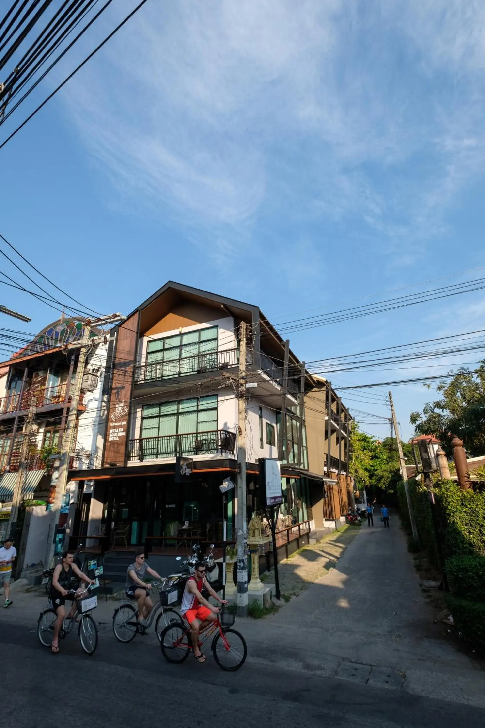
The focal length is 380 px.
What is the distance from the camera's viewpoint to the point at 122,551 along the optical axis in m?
14.9

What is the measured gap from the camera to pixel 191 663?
21.6 feet

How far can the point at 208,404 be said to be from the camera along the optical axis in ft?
57.0

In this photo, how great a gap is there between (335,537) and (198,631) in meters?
19.6

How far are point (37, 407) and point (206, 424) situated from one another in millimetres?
11034

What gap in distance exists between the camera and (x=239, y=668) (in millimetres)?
6332

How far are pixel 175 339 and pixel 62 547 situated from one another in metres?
10.4

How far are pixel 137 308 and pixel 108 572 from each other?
472 inches

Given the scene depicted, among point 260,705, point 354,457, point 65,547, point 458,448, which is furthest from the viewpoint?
point 354,457

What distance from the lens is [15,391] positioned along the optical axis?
81.2ft

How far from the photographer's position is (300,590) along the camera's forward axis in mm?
11610

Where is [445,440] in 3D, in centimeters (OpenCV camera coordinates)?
(1271, 478, 2378)

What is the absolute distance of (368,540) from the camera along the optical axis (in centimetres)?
2182

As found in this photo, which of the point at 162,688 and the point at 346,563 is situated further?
the point at 346,563

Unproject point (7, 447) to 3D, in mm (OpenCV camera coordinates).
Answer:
(-14337, 5109, 23262)

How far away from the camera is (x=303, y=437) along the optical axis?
82.9 ft

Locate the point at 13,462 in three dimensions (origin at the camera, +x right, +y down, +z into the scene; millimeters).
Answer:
(-13123, 5686, 21837)

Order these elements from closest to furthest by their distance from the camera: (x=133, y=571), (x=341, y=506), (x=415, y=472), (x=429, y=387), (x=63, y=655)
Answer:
(x=63, y=655) < (x=133, y=571) < (x=415, y=472) < (x=429, y=387) < (x=341, y=506)

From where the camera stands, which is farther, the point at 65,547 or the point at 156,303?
the point at 156,303

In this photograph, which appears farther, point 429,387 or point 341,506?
point 341,506

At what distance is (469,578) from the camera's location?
658 centimetres

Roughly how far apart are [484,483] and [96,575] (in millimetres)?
10178

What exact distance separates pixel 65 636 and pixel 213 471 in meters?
7.09
